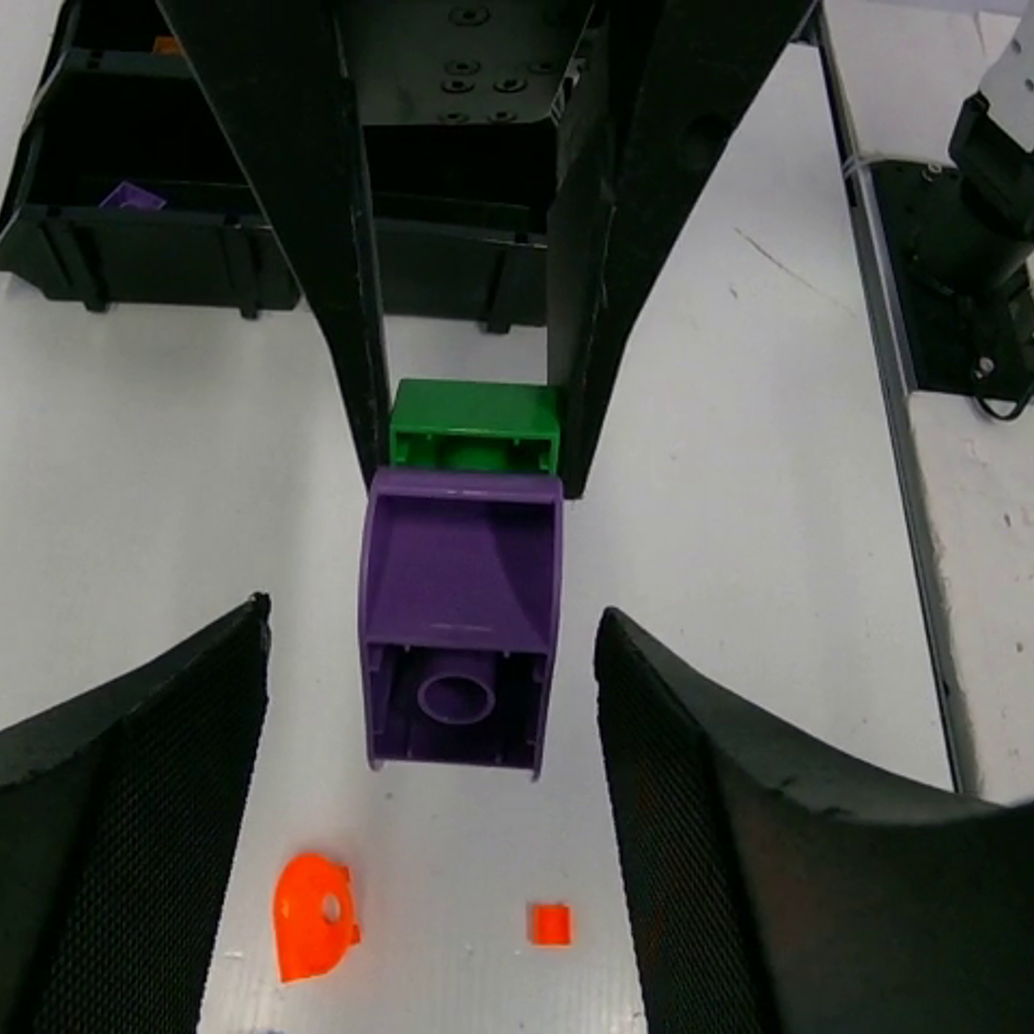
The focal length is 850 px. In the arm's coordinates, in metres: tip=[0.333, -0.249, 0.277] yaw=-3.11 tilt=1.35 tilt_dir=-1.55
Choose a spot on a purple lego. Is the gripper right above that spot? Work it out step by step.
Purple lego: at (462, 548)
Spot straight below the gripper: (429, 622)
Error right in the picture ≈ 0.004 m
Error up in the picture ≈ 0.007 m
Picture right, in the arm's axes = (cos(yaw), sin(yaw)) = (cos(-3.11), sin(-3.11)) = (-1.000, -0.032)
Picture up, in the arm's axes = (-sin(yaw), cos(yaw)) = (0.032, -1.000)
Move = error right × picture right + error up × picture up = 0.004 × (-1.000, -0.032) + 0.007 × (0.032, -1.000) = (-0.004, -0.007) m
Goal = tip + move = (0.333, -0.249) + (-0.004, -0.007) = (0.329, -0.256) m
Length of the move = √((-0.004)² + (-0.007)²) = 0.008 m
Lined up (within 0.02 m)? 0.008 < 0.02, so yes
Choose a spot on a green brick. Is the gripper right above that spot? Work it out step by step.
Green brick: at (453, 425)
Spot straight below the gripper: (429, 622)
Error right in the picture ≈ 0.002 m
Error up in the picture ≈ 0.032 m
Picture right, in the arm's axes = (cos(yaw), sin(yaw)) = (cos(-3.11), sin(-3.11)) = (-1.000, -0.032)
Picture up, in the arm's axes = (-sin(yaw), cos(yaw)) = (0.032, -1.000)
Move = error right × picture right + error up × picture up = 0.002 × (-1.000, -0.032) + 0.032 × (0.032, -1.000) = (-0.001, -0.032) m
Goal = tip + move = (0.333, -0.249) + (-0.001, -0.032) = (0.332, -0.281) m
Length of the move = √((-0.001)² + (-0.032)²) = 0.032 m
Lined up (within 0.02 m)? 0.032 ≥ 0.02, so no
